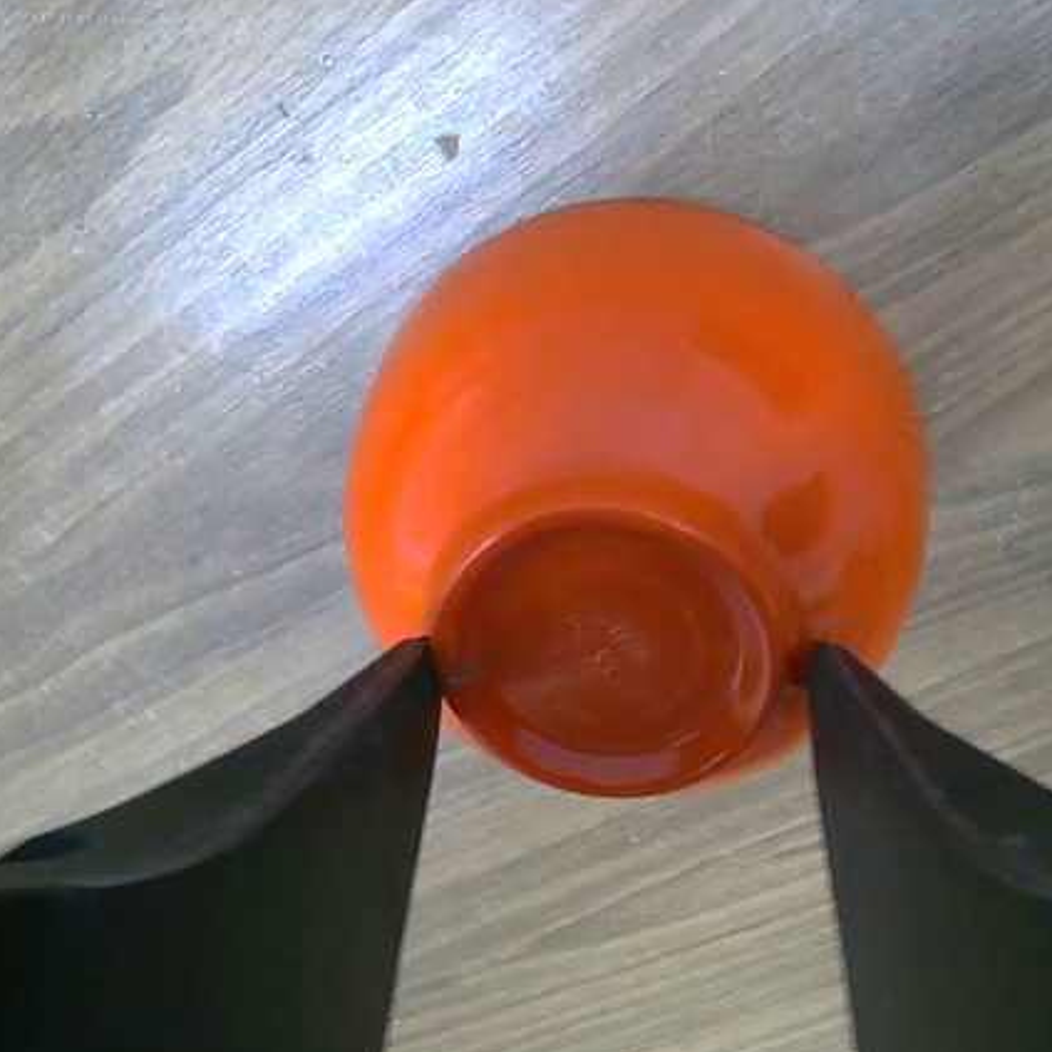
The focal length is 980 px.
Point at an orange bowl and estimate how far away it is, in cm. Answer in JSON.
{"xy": [636, 482], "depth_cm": 13.2}
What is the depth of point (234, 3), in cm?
15.8
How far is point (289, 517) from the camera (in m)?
0.201
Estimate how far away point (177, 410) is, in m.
0.192
